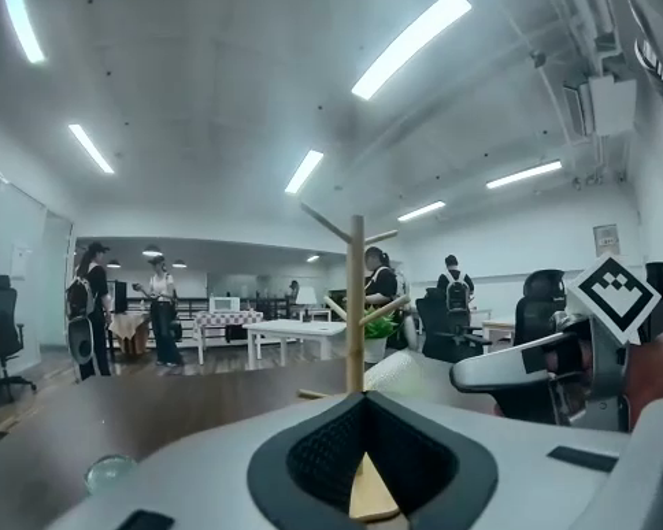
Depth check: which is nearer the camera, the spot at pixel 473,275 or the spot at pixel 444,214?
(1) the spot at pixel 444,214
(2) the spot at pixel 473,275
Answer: 2
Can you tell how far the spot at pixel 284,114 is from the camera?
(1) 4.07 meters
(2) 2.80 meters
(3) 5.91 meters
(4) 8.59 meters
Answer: 2
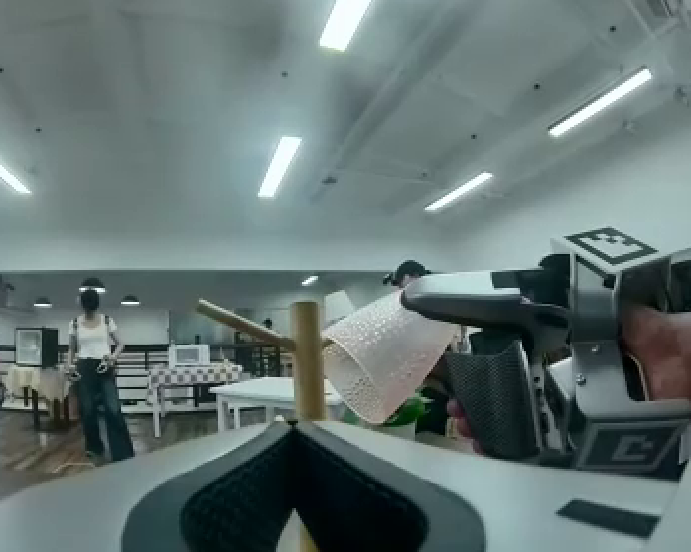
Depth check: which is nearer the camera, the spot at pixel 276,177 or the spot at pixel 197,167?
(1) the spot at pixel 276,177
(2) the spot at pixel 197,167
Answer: 1
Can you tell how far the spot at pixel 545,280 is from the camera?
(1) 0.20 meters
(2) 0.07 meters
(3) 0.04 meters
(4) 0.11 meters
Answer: 1
